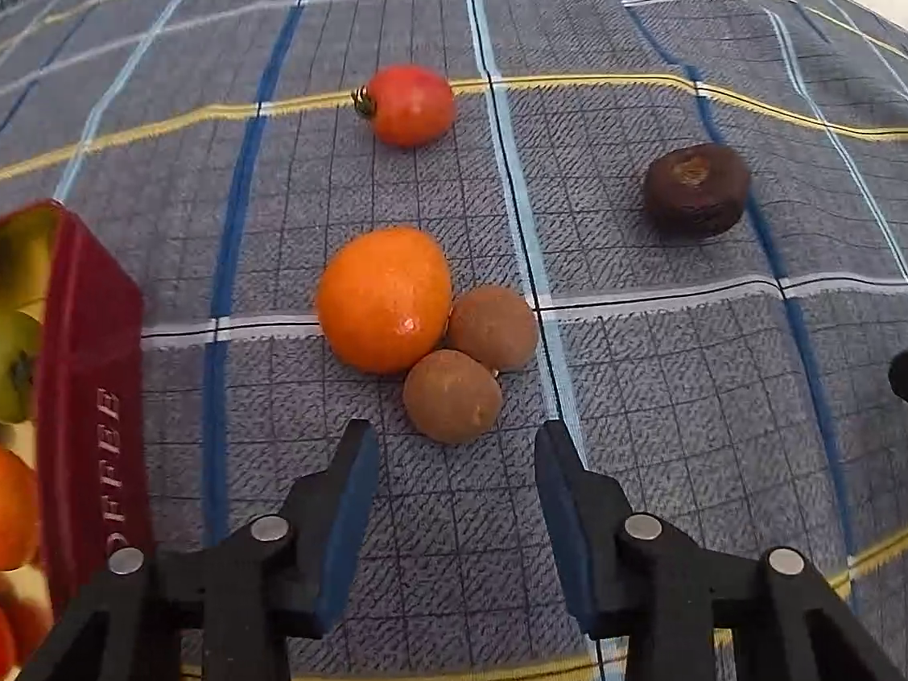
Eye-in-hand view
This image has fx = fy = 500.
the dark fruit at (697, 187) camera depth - 15.3 cm
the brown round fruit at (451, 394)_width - 2.4 cm
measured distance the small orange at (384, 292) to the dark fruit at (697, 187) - 11.1 cm
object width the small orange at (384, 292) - 3.6 cm
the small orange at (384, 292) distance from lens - 12.3 cm
